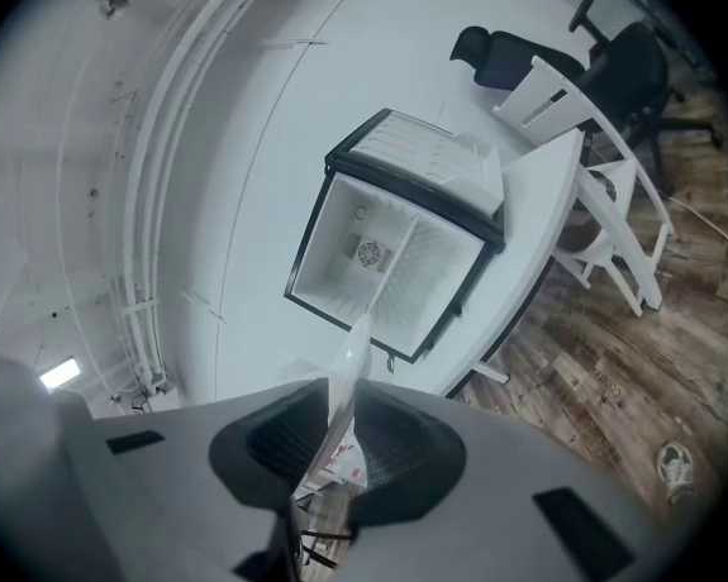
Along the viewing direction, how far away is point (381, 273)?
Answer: approx. 70.9 cm
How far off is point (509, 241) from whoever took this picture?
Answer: approx. 40.3 cm
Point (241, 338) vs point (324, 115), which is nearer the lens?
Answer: point (324, 115)
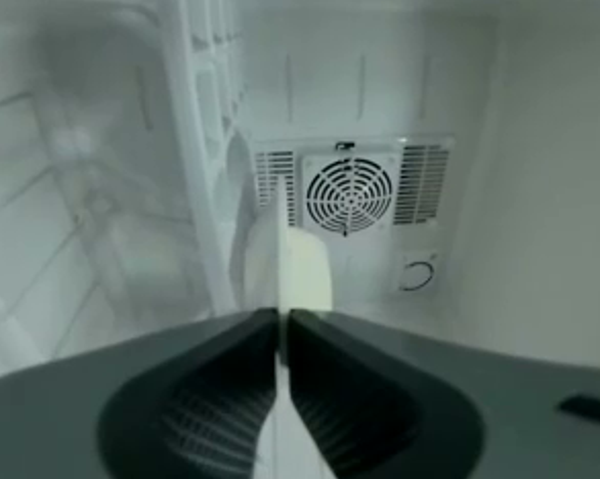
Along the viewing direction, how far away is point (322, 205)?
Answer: approx. 28.5 cm
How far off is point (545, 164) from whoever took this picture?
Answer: approx. 19.4 cm
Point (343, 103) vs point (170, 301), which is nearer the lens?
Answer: point (343, 103)
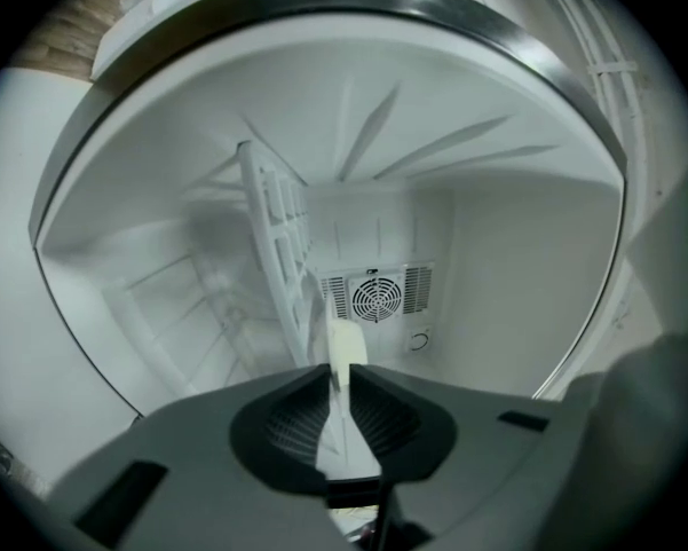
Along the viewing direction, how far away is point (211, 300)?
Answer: approx. 21.6 cm
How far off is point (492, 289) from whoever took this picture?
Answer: approx. 18.1 cm
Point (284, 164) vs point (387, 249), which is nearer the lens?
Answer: point (284, 164)
